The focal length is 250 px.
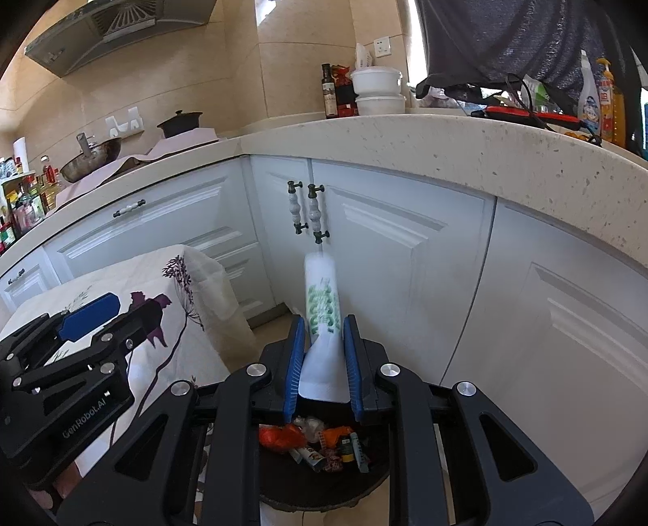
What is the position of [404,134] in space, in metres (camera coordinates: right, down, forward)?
(0.077, -0.124, 0.213)

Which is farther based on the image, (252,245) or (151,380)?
(252,245)

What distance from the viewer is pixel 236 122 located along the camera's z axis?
1115 millimetres

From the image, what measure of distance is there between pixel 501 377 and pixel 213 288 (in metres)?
0.577

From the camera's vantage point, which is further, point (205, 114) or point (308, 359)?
point (205, 114)

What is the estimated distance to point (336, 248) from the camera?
1.597 ft

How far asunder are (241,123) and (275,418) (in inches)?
50.49

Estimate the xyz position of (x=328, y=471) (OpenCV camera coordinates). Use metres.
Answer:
(0.006, 0.359, 0.313)

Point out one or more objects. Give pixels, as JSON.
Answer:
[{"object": "bin", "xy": [284, 492]}]

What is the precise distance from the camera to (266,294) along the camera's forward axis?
1.020m

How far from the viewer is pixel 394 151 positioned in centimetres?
23.6

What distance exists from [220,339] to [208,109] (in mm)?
1135

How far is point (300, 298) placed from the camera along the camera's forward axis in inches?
32.47

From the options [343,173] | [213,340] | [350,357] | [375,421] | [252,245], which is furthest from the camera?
[252,245]

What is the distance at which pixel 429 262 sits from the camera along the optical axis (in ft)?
0.966

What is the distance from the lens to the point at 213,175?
70.7 centimetres

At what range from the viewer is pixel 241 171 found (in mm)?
755

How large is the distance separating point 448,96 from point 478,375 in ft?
2.437
